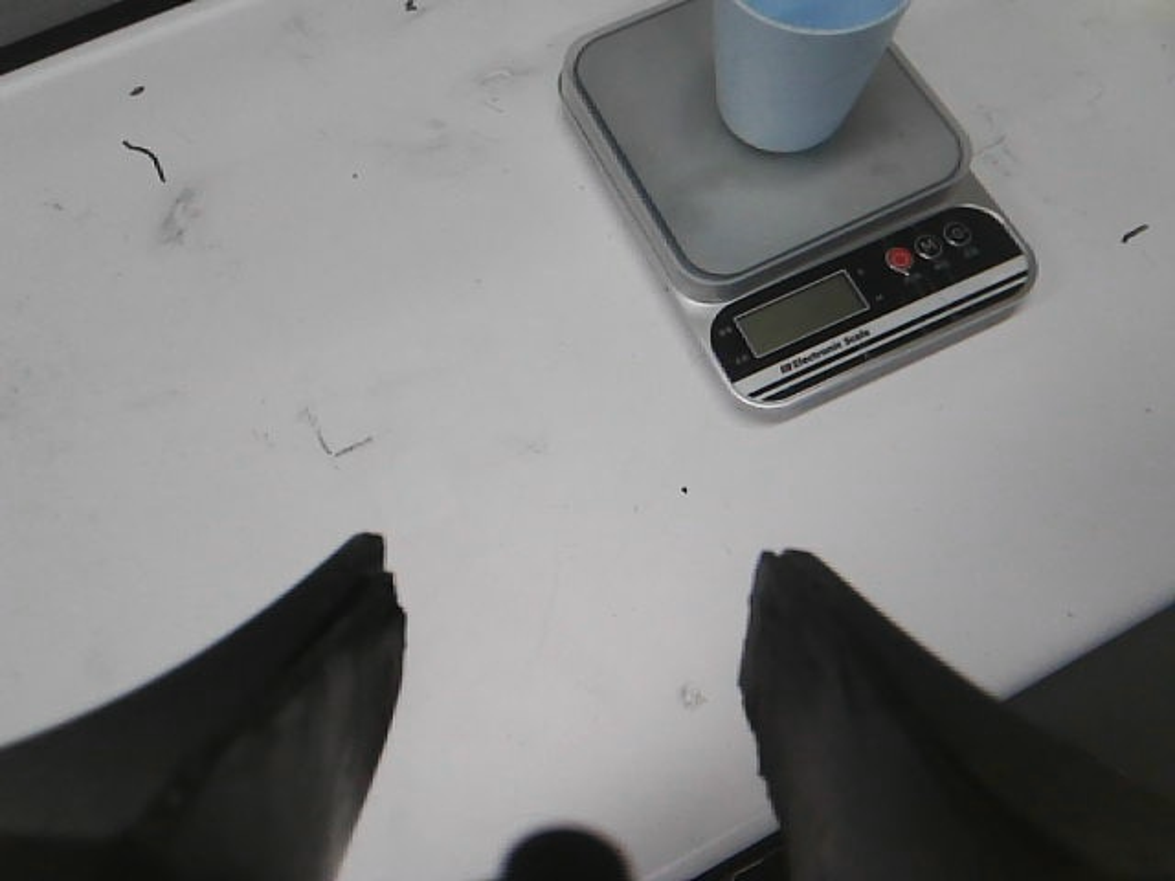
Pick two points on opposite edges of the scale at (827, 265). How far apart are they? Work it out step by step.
Actual span ≈ 14.5 cm
Opposite edges: (655, 255), (933, 97)
Span in pixels = √((933 − 655)² + (255 − 97)²) = 320 px
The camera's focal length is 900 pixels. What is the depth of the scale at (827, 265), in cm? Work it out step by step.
Depth = focal length × actual span / span in pixels = 900 × 14.5 / 320 = 40.8 cm
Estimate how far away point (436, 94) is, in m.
0.459
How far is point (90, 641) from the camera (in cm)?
35.7
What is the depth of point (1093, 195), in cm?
42.2
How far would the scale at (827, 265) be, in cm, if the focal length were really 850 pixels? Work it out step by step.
Depth = focal length × actual span / span in pixels = 850 × 14.5 / 320 = 38.5 cm
